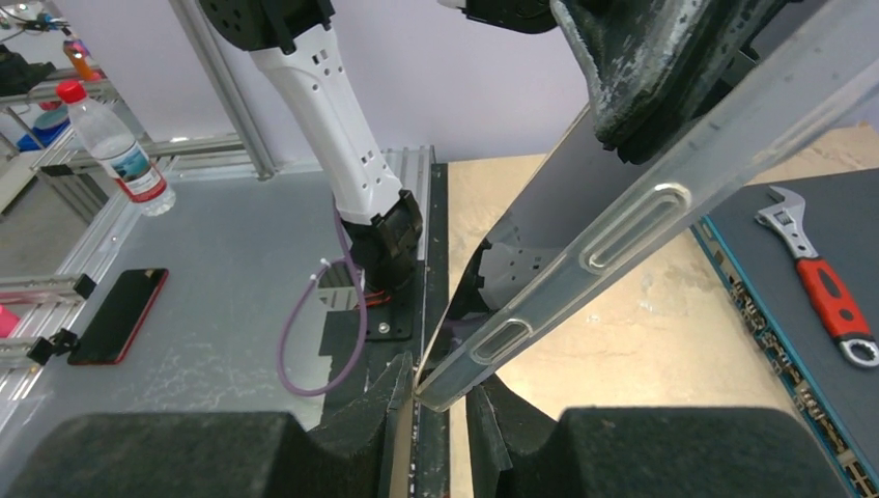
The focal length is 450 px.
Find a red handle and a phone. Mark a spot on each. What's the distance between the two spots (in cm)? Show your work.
Red handle: at (834, 305), depth ≈ 47.0 cm
Phone: at (111, 331), depth ≈ 61.6 cm
Gap in the image plane ≈ 87.6 cm
Depth gap = 61.6 - 47.0 = 14.6 cm
Distance = √(gap in the image plane² + depth gap²) = √(87.6² + 14.6²) = 88.8 cm
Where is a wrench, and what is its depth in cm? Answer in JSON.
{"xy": [780, 217], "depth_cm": 55.8}
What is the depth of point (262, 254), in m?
0.687
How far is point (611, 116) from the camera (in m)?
0.086
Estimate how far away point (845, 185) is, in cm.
59.5
